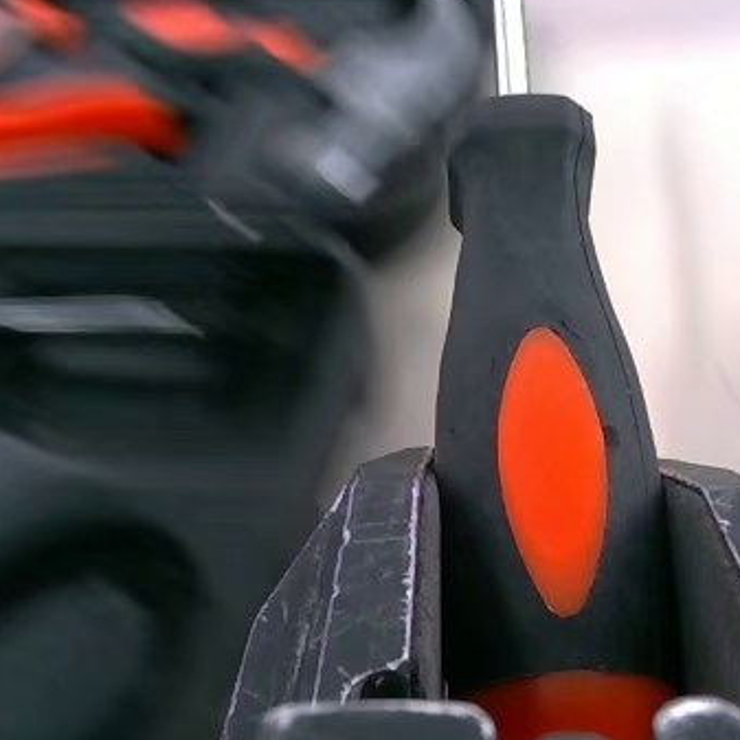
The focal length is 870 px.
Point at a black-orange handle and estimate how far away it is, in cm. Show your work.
Location: (556, 558)
Opposite edges: (438, 435), (649, 427)
Apparent size = sqrt((649 - 438)^2 + (435 - 427)^2) = 211 px
Real size: about 2.1 cm
Depth = focal length * real size / apparent size = 870 * 2.1 / 211 = 8.7 cm
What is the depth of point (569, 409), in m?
0.08
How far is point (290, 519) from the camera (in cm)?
15.4
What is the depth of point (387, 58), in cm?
24.5
